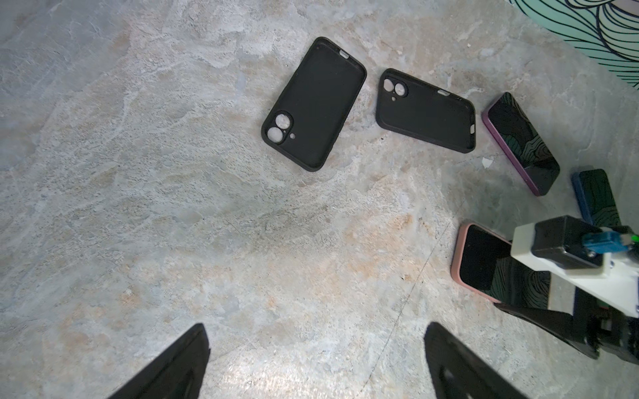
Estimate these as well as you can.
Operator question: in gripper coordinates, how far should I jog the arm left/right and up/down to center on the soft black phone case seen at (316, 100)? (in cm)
0.5cm to the right, 7.3cm up.
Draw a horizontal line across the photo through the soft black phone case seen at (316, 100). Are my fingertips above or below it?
Below.
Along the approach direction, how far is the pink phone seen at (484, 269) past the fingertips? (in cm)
Roughly 14.6cm.
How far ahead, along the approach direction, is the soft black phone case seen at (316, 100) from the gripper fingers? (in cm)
Roughly 22.1cm.
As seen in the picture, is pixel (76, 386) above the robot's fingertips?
No.
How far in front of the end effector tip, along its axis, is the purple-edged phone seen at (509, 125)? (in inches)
Roughly 11.0in.
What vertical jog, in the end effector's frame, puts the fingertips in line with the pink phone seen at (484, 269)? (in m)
0.099m down.
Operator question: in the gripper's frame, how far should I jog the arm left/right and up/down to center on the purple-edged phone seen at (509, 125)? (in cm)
29.1cm to the right, 3.9cm up.
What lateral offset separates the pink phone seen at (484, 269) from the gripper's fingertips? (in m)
0.209m to the right.
